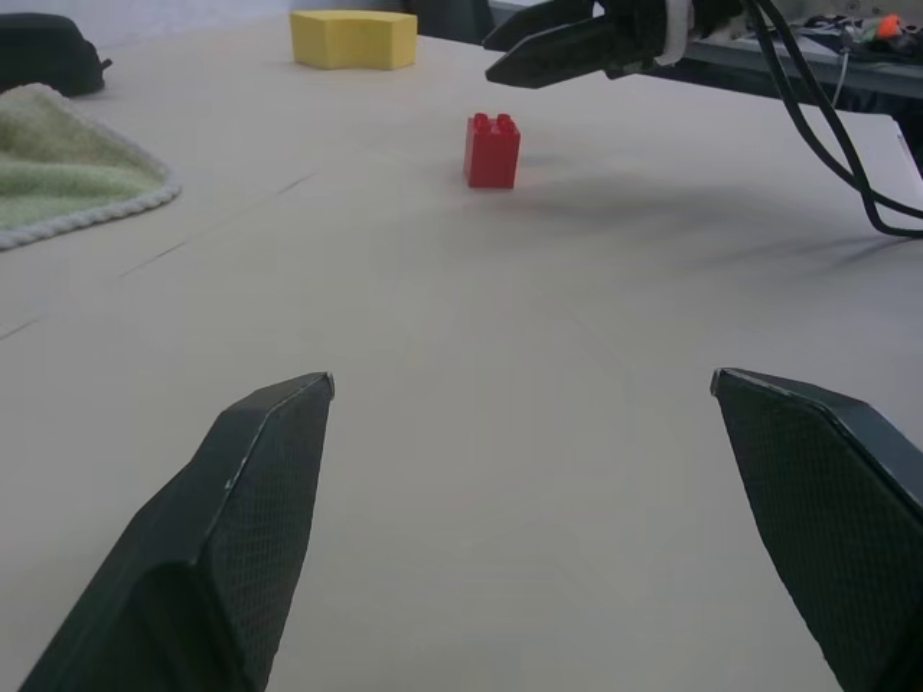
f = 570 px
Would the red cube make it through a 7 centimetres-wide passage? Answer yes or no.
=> Yes
